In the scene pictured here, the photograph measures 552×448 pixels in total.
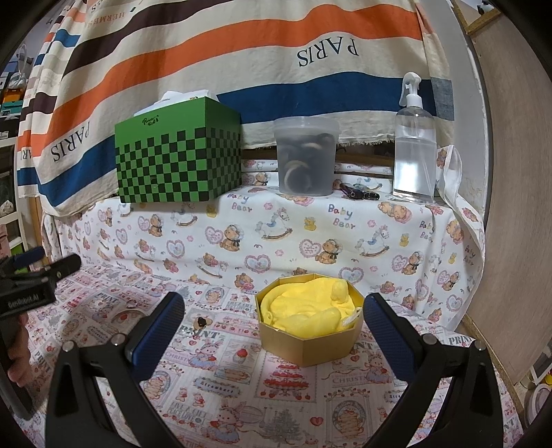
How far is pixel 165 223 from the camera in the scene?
11.65 inches

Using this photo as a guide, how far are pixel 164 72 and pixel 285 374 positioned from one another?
0.516 m

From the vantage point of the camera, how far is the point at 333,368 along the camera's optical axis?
0.170m

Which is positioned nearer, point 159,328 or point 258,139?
point 159,328

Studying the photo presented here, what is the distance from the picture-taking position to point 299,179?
26.9 cm

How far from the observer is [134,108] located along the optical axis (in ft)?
0.913

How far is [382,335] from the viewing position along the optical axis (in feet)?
0.260

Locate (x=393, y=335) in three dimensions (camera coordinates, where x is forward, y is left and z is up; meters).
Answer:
(0.070, -0.049, -0.043)

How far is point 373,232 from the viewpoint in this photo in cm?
24.6

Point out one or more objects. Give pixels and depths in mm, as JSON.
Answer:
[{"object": "box", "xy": [309, 346], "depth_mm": 168}]

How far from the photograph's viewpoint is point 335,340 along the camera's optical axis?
0.559 ft

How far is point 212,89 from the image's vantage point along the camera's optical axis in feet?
0.987

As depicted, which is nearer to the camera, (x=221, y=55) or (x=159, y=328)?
(x=159, y=328)

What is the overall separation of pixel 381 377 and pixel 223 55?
49.9 cm

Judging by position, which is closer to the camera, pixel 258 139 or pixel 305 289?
pixel 305 289

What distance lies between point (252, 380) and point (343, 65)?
1.361 feet

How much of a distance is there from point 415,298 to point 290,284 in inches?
7.84

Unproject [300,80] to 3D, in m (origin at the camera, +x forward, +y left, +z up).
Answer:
(0.292, -0.044, 0.261)
